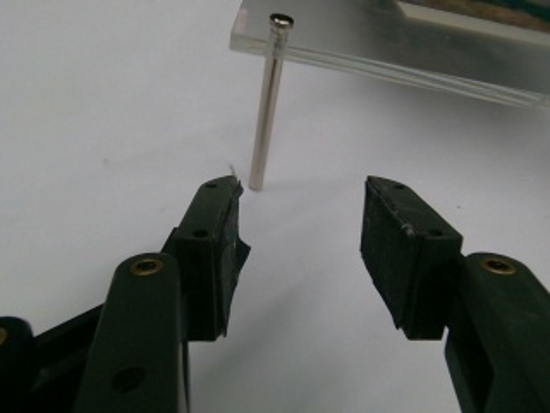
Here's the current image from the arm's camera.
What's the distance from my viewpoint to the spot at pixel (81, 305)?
12.4 cm
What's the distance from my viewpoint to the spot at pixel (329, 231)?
15.8 cm
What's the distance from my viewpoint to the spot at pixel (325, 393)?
12.0 cm
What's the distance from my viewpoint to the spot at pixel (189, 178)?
16.2 cm
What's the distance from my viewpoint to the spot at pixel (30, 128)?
16.4 cm
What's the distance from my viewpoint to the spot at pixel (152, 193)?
15.5 cm
